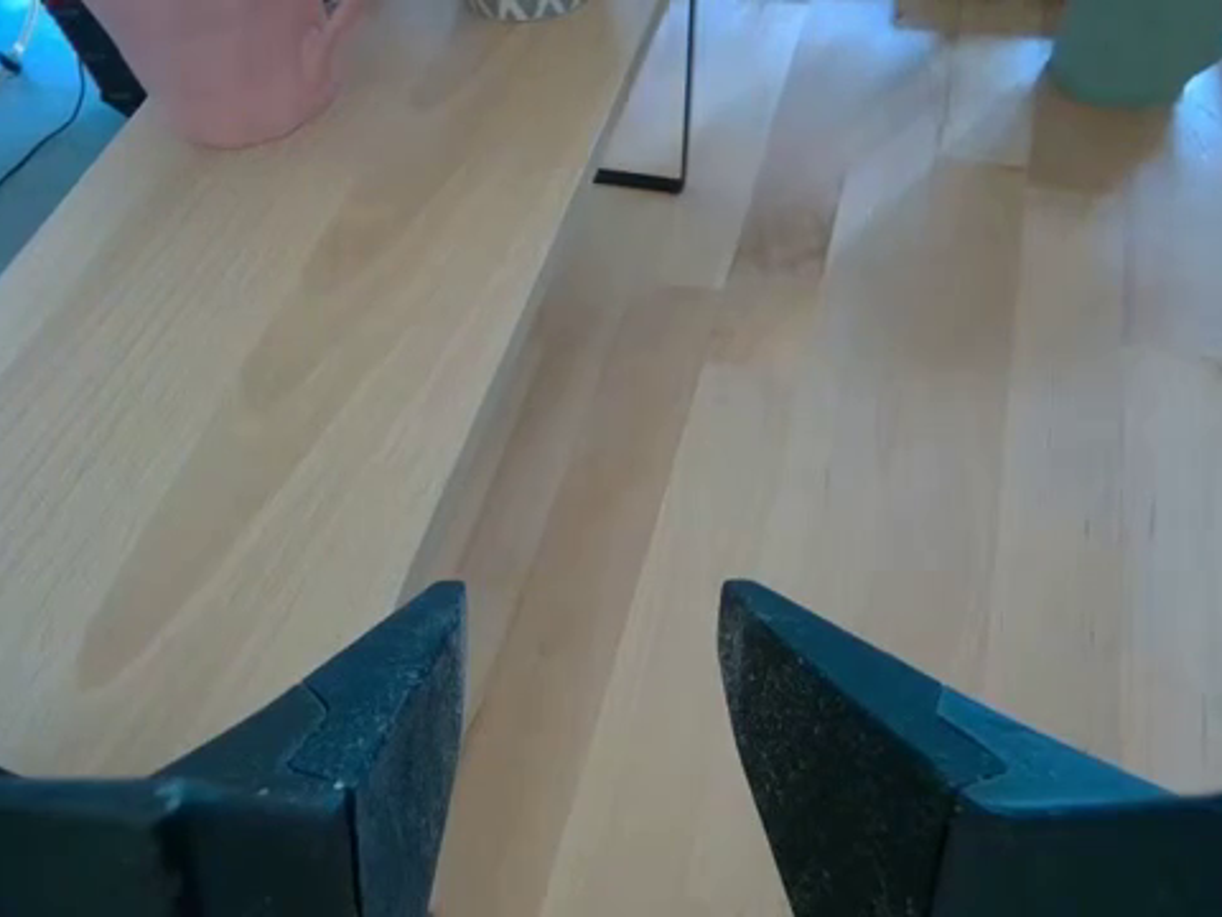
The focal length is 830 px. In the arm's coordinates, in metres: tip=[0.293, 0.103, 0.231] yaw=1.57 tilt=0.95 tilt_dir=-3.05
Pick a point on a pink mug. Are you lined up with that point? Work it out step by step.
Pink mug: pixel (232, 59)
Where the gripper would land if it went straight down: (629, 878)
Error right in the image ~ -0.113 m
Error up in the image ~ 0.230 m
Image right, in the arm's axes = (cos(yaw), sin(yaw)) = (cos(1.57), sin(1.57)) = (0.001, 1.000)
Image up, in the arm's axes = (-sin(yaw), cos(yaw)) = (-1.000, 0.001)
Move = error right * image right + error up * image up = -0.113 * (0.001, 1.000) + 0.230 * (-1.000, 0.001) = (-0.230, -0.113) m
Goal = tip + move = (0.293, 0.103) + (-0.230, -0.113) = (0.063, -0.010) m
Length of the move = sqrt((-0.230)**2 + (-0.113)**2) = 0.256 m
Lined up (within 0.02 m)? 0.256 >= 0.02, so no
